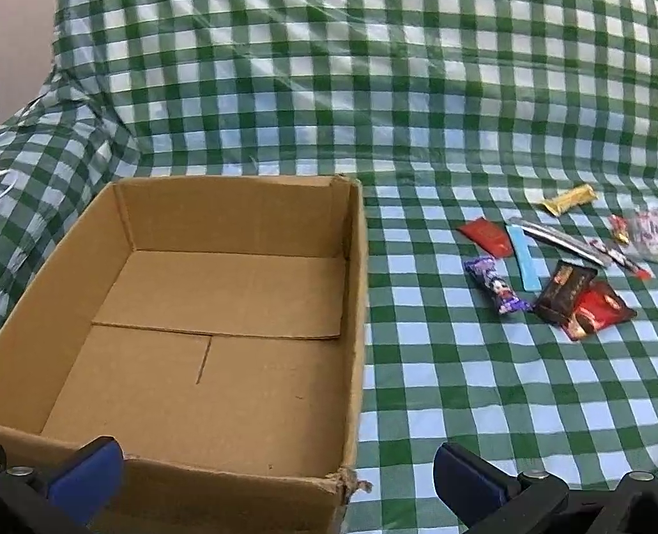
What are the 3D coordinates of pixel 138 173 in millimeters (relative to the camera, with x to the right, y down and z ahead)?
(-316, -165, 757)

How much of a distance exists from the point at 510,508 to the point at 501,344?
1.439 feet

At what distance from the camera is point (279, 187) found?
50.7 centimetres

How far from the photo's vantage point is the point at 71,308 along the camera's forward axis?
42.4 cm

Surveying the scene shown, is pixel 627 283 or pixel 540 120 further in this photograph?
pixel 540 120

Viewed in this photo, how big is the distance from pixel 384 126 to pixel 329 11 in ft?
0.68

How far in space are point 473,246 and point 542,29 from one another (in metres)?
0.41

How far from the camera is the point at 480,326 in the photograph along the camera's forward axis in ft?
1.66

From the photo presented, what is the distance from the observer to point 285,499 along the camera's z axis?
243mm

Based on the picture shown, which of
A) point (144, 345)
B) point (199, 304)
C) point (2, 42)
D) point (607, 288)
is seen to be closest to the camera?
point (144, 345)

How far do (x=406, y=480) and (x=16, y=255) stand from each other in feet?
1.60

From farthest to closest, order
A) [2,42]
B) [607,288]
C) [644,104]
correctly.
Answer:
[2,42]
[644,104]
[607,288]

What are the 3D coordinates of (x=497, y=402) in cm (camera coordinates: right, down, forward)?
(16.2, 12.4, 42.1)

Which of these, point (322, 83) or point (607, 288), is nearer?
point (607, 288)

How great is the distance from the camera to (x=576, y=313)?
0.51 m

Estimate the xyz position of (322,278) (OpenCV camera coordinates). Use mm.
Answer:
(-7, 12, 526)

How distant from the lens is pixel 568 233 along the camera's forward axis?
65.0 centimetres

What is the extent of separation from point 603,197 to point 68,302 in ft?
2.63

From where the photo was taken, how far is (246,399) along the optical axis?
0.40 m

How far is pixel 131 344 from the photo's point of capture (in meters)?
0.44

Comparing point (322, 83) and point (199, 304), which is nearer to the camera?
point (199, 304)

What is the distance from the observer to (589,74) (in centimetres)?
69.1

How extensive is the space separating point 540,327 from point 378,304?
18.9 cm
